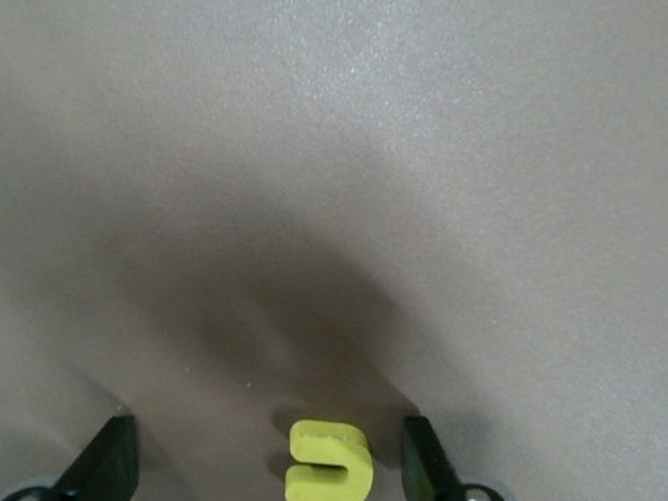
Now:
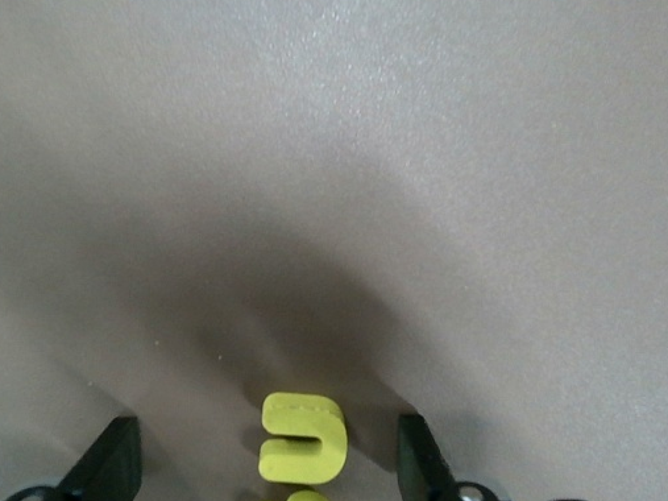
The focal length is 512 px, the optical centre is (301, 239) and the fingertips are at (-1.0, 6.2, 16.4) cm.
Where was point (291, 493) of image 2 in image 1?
out of view
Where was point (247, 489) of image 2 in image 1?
out of view
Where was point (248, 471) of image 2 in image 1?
[272, 494]
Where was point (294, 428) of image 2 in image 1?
[321, 457]
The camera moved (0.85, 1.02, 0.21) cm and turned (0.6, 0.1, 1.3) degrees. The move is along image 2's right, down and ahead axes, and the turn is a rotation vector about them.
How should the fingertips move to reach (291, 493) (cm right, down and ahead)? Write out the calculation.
In image 1: out of view, so can't triangulate
Estimated depth ≈ 15.1 cm
Right of the camera = (x - centre x) · depth / focal length = (291 - 301) · 15.1 / 512 = -0.3 cm
Down from the camera = (y - centre y) · depth / focal length = (493 - 239) · 15.1 / 512 = 7.5 cm
Offset = (right, down, depth) - fingertips = (-0.3, 7.5, 15.1) - (-1.0, 6.2, 16.4) = (0.7, 1.3, -1.3) cm
Would closing now pinch that exact spot? maybe
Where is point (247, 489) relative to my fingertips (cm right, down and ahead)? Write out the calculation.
In image 1: out of view, so can't triangulate
Estimated depth ≈ 15.1 cm
Right of the camera = (x - centre x) · depth / focal length = (247 - 301) · 15.1 / 512 = -1.6 cm
Down from the camera = (y - centre y) · depth / focal length = (489 - 239) · 15.1 / 512 = 7.4 cm
Offset = (right, down, depth) - fingertips = (-1.6, 7.4, 15.1) - (-1.0, 6.2, 16.4) = (-0.6, 1.2, -1.3) cm
Would closing now pinch that exact spot? maybe
